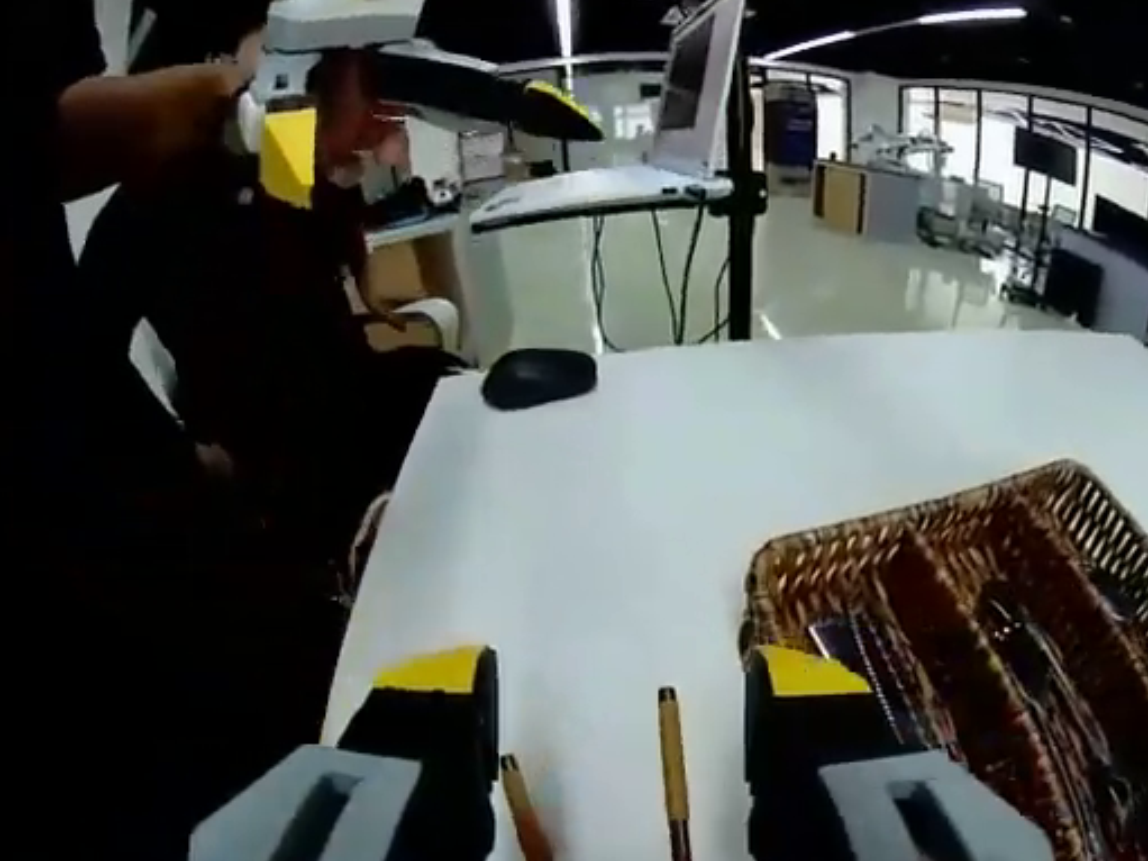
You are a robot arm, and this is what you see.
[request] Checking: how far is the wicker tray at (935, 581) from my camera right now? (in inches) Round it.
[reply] 7
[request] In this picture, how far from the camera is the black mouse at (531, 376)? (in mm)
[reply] 389
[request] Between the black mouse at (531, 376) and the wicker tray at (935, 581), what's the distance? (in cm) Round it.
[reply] 33
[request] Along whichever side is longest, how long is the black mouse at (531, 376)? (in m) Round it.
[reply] 0.10
